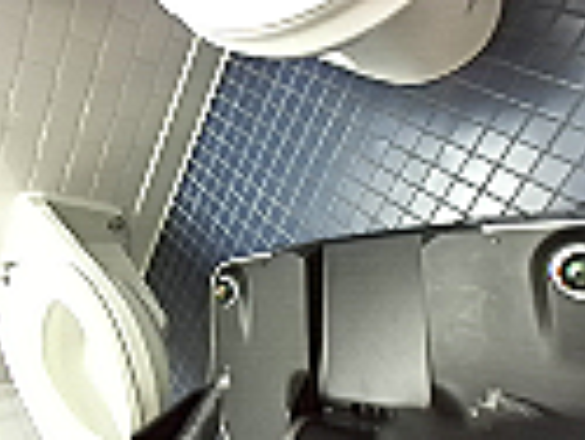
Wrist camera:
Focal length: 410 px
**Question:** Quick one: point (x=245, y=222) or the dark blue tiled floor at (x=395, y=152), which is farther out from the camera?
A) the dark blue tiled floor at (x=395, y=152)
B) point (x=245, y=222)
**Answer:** B)

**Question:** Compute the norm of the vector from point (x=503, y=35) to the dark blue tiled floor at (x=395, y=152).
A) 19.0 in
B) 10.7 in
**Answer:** B)

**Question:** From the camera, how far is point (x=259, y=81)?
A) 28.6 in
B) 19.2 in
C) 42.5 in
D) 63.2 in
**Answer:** C)

